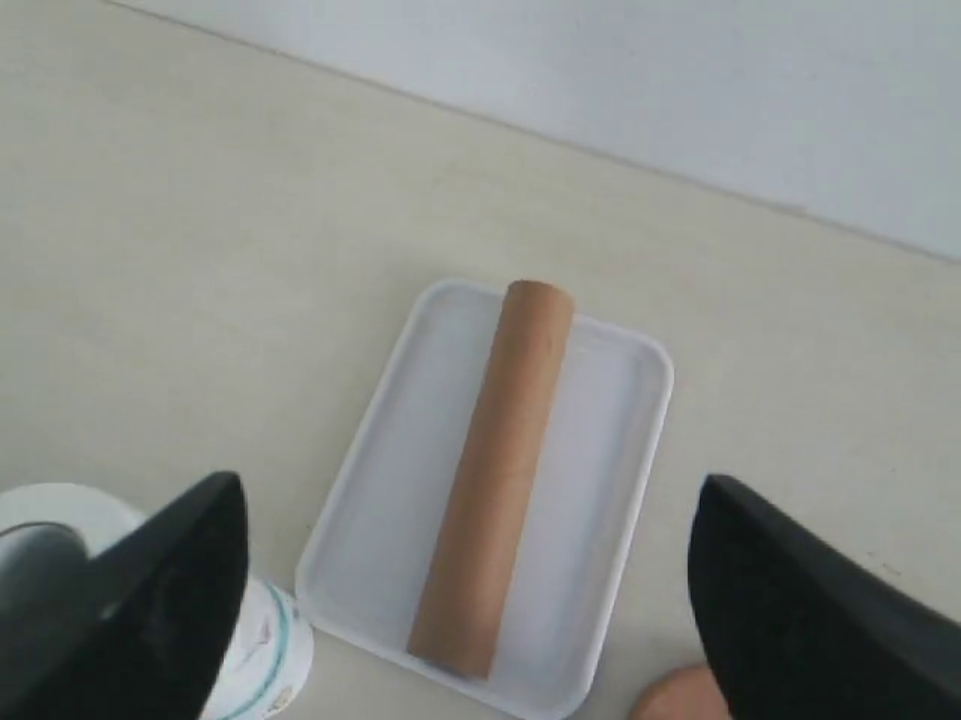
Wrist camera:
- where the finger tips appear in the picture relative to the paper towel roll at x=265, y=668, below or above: above
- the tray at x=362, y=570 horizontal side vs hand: left
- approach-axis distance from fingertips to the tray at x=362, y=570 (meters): 0.302
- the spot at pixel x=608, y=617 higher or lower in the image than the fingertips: lower
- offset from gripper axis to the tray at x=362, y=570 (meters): left: 0.072 and down: 0.248
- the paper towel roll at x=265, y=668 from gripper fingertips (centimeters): 32.7
